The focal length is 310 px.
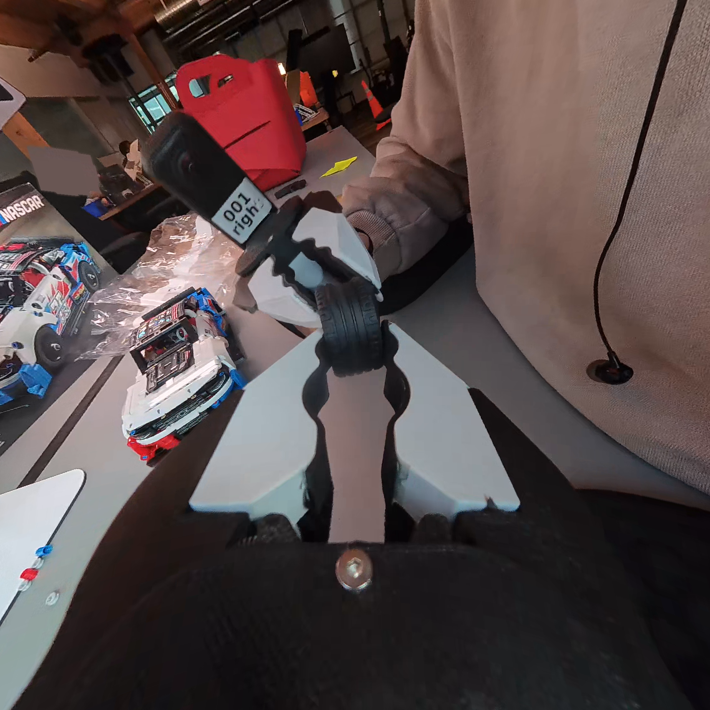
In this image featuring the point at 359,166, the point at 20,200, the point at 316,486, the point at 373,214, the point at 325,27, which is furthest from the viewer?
the point at 325,27

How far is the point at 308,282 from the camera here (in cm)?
23.0

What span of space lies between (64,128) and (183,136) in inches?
265.78

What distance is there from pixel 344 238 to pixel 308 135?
3005mm

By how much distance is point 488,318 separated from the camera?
27.4 cm

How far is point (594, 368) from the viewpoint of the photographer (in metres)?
0.176

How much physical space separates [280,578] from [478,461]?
0.048m

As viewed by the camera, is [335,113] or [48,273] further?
[335,113]

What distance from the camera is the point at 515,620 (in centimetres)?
4.4

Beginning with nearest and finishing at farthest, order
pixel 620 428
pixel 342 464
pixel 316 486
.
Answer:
pixel 316 486, pixel 620 428, pixel 342 464

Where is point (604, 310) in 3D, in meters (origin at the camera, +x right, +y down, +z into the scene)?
(0.131, -0.023, 0.161)

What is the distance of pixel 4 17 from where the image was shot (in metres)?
3.933

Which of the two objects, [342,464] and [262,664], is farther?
[342,464]

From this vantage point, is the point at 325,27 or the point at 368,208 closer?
the point at 368,208

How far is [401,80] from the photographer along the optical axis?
13.511 feet

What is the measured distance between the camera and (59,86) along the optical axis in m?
4.580

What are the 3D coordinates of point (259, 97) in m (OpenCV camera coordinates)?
(-0.247, -0.665, 0.804)

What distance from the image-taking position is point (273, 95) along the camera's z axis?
2.665ft

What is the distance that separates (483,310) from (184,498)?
10.91 inches

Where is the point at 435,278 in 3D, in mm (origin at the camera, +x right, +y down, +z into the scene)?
(89, -85, 342)

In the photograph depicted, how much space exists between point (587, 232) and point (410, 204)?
170 mm

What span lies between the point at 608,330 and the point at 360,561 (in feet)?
0.588

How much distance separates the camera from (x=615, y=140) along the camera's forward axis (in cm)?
12.7
